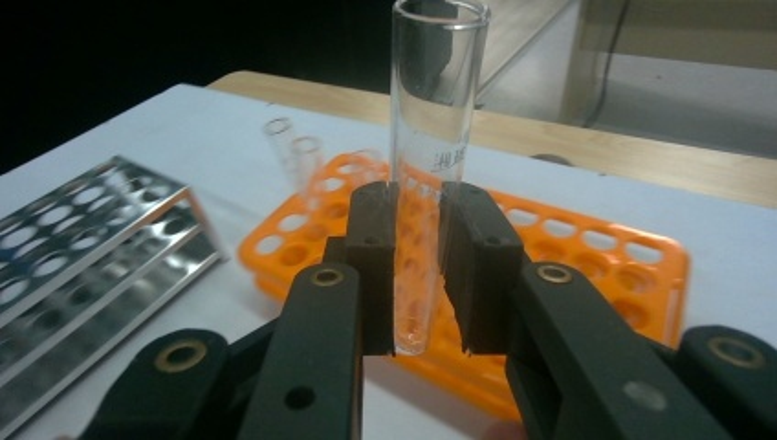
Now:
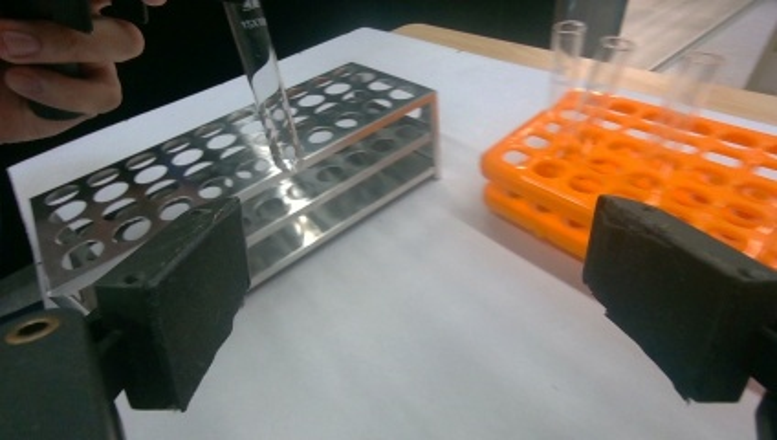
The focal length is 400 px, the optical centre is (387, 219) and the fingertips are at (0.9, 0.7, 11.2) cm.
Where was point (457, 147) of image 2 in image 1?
[250, 218]
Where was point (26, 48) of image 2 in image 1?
out of view
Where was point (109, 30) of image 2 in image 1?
out of view
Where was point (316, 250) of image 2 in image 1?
[90, 371]
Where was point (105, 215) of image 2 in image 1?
out of view
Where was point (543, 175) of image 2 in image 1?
[285, 263]
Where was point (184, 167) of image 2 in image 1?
out of view
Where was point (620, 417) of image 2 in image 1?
out of view
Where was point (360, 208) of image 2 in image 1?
[134, 316]
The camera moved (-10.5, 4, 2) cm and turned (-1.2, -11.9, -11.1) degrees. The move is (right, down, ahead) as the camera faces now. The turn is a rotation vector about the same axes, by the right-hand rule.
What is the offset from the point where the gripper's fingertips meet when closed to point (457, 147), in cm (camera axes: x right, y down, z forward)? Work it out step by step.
Same point in image 1: (250, 218)
Lens distortion: small
Without the rotation = (250, 218) rotated by (1.2, 11.9, 11.1) degrees = (341, 193)
Shift in x = 341 - 457 = -116 px
Pixels from centre = 341 - 387 = -46 px
Depth = (focal length × move right - pixels from centre × move ahead) / shift = (400 × (-10.5) - (-46) × 2) / (-116) = (-4200 - (-92)) / (-116) = -4108 / (-116) = 35.4 cm
Right of the camera = (x - centre x) × depth / focal length = (457 - 387) × 35.4 / 400 = 6.2 cm
Down from the camera = (y - centre y) × depth / focal length = (147 - 219) × 35.4 / 400 = -6.4 cm
Offset = (right, down, depth) - fingertips = (6.2, -6.4, 35.4) - (0.9, 0.7, 11.2) = (5.3, -7.1, 24.2) cm
Would the fingertips close on that exact spot? no
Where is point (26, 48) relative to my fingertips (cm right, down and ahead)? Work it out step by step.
Same point in image 1: out of view, so can't triangulate
Depth ≈ 17.7 cm
Right of the camera = (x - centre x) × depth / focal length = (26 - 387) × 17.7 / 400 = -16.0 cm
Down from the camera = (y - centre y) × depth / focal length = (48 - 219) × 17.7 / 400 = -7.6 cm
Offset = (right, down, depth) - fingertips = (-16.0, -7.6, 17.7) - (0.9, 0.7, 11.2) = (-16.9, -8.3, 6.5) cm
Would the fingertips close on that exact spot? no
